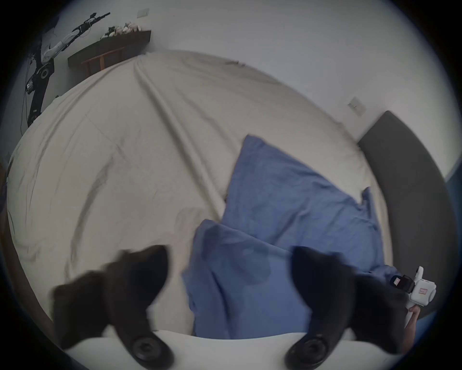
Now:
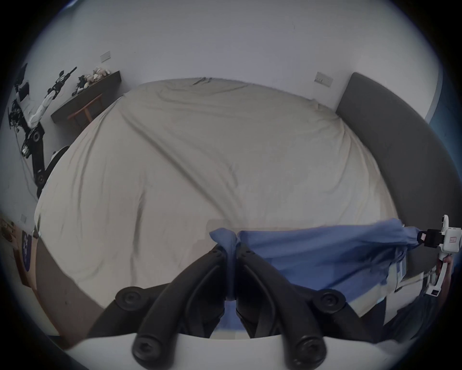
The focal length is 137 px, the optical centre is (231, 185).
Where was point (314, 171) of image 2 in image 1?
[344, 202]
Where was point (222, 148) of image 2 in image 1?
[246, 134]
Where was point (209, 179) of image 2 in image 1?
[218, 171]
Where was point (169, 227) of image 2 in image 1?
[130, 236]
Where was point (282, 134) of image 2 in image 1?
[315, 146]
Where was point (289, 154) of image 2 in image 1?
[322, 172]
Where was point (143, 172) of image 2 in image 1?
[123, 132]
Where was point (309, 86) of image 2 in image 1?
[341, 109]
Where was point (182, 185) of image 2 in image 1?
[171, 168]
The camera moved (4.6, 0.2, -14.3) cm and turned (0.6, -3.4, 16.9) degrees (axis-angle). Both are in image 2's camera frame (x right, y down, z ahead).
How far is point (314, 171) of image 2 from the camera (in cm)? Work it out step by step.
In image 1: (344, 202)
Lens distortion: too large to triangulate
Depth ~ 42.7 cm
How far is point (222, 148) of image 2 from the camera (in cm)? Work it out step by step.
In image 1: (246, 134)
Lens distortion: small
Corrected for the turn = (246, 134) rotated by (-0.6, 3.4, -16.9) degrees = (239, 132)
Parallax in x = 239 - 222 = 17 px
Pixels from centre = 239 - 231 = 8 px
Depth = (focal length * move right - pixels from centre * move ahead) / parallax = (137 * 4.6 - 8 * (-14.3)) / 17 = (630.2 - (-114.4)) / 17 = 744.6 / 17 = 43.8 cm
